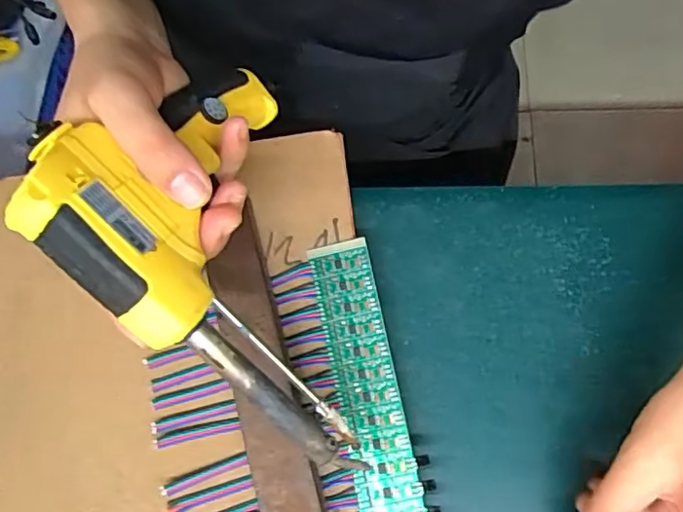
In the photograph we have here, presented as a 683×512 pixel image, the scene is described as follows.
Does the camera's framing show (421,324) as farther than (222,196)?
Yes

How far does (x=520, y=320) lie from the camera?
1.098 ft

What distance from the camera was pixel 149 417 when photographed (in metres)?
0.318

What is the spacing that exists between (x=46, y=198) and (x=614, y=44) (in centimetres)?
125.0

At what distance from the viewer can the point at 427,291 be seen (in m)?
0.341

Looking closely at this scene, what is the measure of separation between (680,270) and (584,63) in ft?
3.151

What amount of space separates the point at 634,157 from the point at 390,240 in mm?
923

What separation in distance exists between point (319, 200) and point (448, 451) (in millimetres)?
155

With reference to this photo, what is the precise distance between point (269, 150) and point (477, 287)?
0.143m

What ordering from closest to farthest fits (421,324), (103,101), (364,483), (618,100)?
(103,101)
(364,483)
(421,324)
(618,100)

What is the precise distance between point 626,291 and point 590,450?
90 millimetres

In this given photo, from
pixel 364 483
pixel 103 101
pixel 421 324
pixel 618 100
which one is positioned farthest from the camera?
pixel 618 100

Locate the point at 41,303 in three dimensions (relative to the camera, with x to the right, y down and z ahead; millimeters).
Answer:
(-168, 26, 340)

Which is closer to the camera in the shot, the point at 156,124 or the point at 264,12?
the point at 156,124

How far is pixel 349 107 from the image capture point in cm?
41.4

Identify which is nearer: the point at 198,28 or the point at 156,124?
the point at 156,124

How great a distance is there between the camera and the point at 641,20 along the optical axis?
3.998 ft

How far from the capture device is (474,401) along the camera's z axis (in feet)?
1.075

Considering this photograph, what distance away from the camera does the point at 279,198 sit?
33.8 centimetres

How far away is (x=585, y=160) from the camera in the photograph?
1078 mm

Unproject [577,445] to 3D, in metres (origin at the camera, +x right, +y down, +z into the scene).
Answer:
(0.127, 0.102, 0.319)

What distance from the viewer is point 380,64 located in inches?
13.60

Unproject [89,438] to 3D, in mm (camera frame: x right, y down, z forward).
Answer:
(-132, 96, 319)
